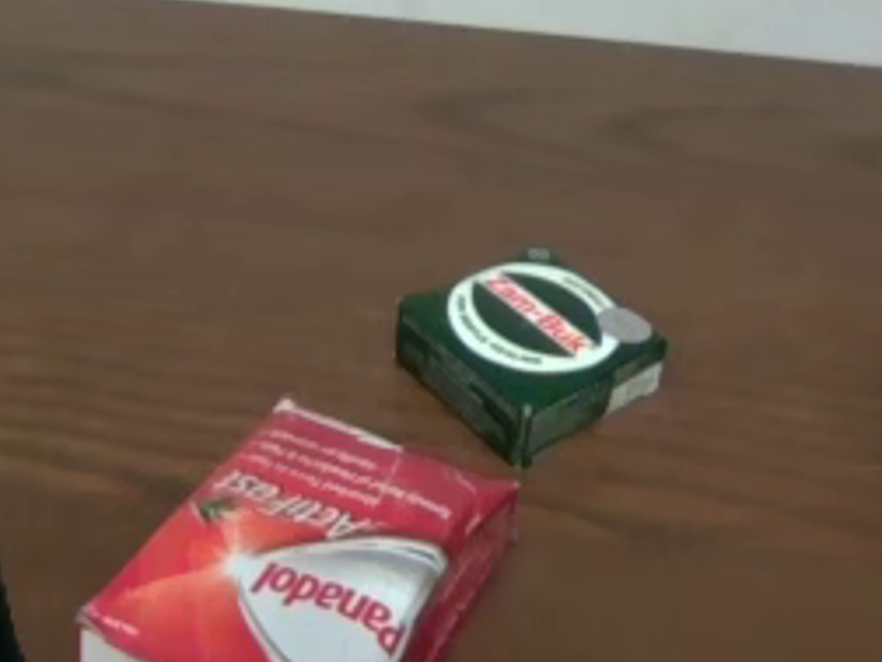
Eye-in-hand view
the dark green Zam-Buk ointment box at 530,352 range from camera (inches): 13.7
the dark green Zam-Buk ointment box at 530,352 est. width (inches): 2.5
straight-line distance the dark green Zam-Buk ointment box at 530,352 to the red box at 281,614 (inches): 4.8
